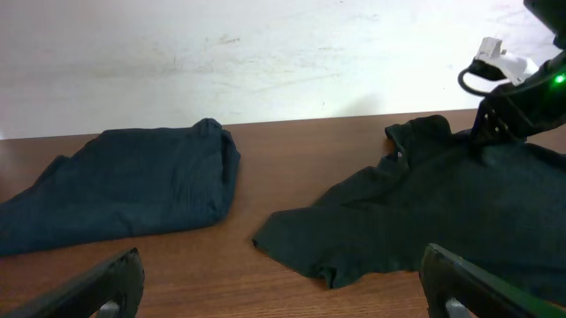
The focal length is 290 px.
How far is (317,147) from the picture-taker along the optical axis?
514 millimetres

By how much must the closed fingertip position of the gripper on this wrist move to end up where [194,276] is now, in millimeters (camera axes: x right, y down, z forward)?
(-90, 85, 194)

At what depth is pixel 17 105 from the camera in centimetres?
55.9

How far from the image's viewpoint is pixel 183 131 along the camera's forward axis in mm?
494

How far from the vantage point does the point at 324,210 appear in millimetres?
359

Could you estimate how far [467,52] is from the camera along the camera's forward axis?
0.581m

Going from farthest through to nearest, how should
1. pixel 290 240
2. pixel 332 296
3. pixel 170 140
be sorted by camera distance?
1. pixel 170 140
2. pixel 290 240
3. pixel 332 296

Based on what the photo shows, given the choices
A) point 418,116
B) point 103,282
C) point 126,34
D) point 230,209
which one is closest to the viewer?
point 103,282

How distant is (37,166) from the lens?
0.489m

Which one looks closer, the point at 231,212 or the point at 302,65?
the point at 231,212

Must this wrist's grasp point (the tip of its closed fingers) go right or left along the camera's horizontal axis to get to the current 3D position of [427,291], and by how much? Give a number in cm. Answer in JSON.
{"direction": "right", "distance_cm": 4.7}

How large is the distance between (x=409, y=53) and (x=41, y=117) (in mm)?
753

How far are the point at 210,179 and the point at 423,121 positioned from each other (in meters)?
0.395

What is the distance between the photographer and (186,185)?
364 millimetres

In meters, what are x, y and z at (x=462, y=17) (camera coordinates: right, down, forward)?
(0.342, -0.273, 0.546)

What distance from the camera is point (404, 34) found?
0.554m

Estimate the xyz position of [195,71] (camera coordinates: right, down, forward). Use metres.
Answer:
(-0.171, -0.170, 0.557)

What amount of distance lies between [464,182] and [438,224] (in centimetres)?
11.0

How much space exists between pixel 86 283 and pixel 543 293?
352mm

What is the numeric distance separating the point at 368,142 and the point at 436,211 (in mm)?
198

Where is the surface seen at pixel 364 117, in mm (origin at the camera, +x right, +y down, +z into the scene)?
(174, -89, 619)

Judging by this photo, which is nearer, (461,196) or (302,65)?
(461,196)

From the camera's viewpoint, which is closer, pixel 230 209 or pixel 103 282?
pixel 103 282

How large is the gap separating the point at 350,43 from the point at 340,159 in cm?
24.0

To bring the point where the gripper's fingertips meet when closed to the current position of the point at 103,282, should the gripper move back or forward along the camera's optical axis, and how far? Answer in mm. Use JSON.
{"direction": "back", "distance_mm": 21}

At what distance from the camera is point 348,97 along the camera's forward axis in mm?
610

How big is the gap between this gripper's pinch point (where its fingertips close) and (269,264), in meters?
0.219
